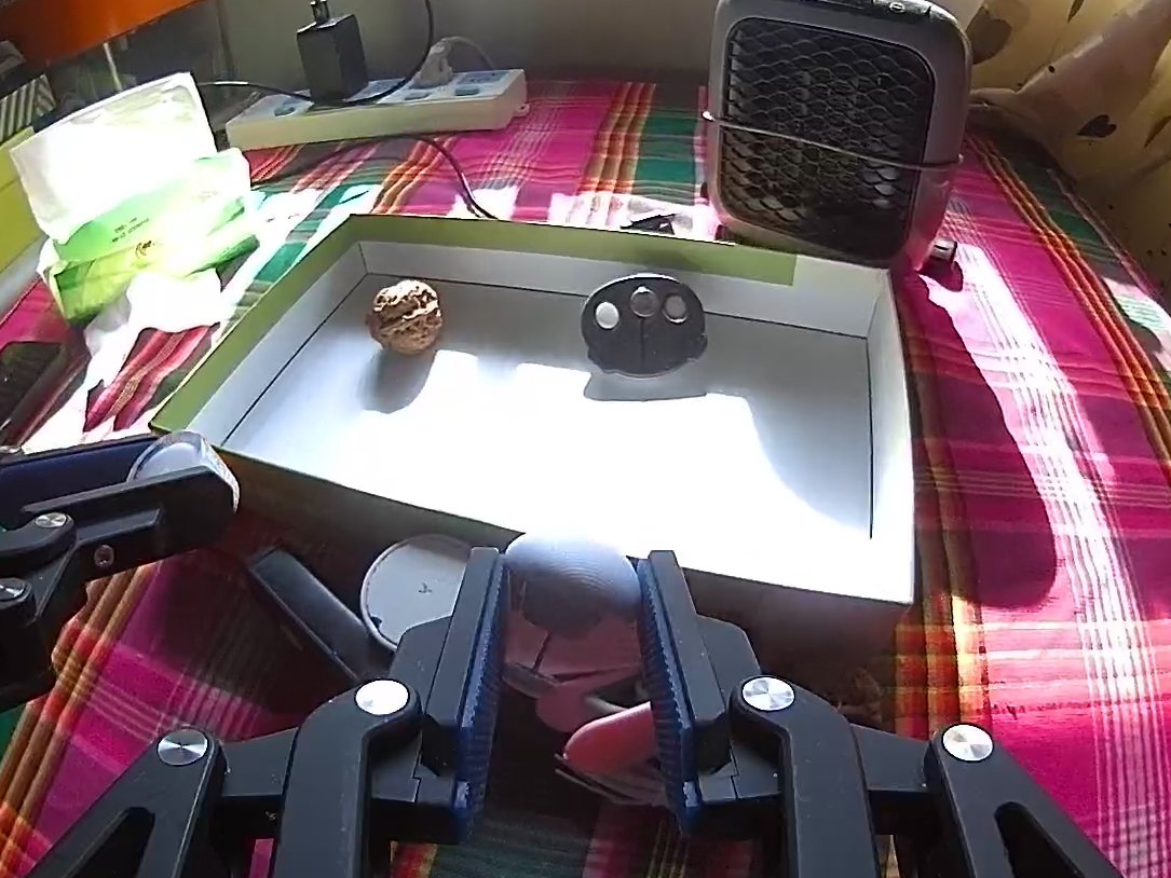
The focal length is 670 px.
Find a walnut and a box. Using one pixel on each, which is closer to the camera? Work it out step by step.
Walnut: pixel (405, 318), depth ≈ 25.0 cm
Box: pixel (764, 460), depth ≈ 21.5 cm
Comparison: 21.5 < 25.0
Closer: box
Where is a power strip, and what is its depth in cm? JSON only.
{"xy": [482, 99], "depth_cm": 43.5}
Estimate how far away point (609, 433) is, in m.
0.229
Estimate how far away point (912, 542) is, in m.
0.148
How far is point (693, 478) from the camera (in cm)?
21.2
